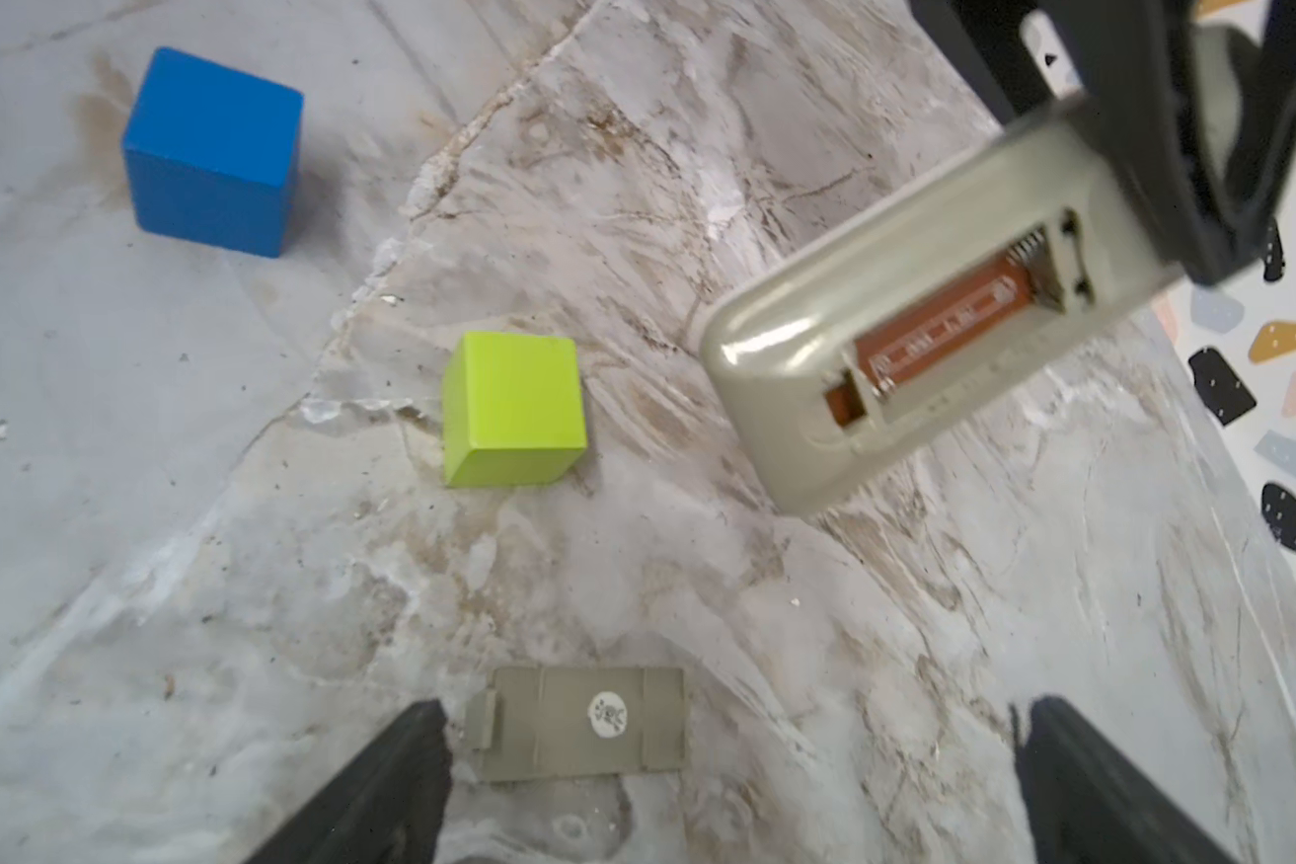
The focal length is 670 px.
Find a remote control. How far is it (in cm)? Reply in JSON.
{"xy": [830, 384], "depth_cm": 12.9}
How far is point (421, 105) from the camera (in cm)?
22.5
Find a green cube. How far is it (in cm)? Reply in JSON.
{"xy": [512, 404], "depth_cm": 16.7}
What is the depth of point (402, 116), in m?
0.219
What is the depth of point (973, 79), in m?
0.150
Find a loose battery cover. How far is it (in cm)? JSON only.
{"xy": [586, 718], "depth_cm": 17.3}
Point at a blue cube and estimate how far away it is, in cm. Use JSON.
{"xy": [211, 147], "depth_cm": 15.2}
